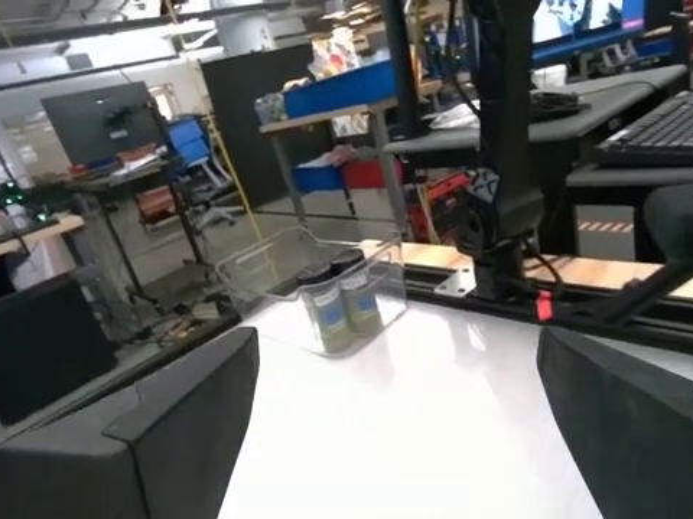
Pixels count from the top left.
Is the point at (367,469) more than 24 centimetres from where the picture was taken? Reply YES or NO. YES
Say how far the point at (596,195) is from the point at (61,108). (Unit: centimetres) ~307.3 centimetres
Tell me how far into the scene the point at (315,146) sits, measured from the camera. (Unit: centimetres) ~396.8 centimetres
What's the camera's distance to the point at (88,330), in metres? ~2.623 metres
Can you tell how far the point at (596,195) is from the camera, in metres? ~0.758 metres
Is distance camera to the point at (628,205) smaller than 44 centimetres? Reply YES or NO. NO
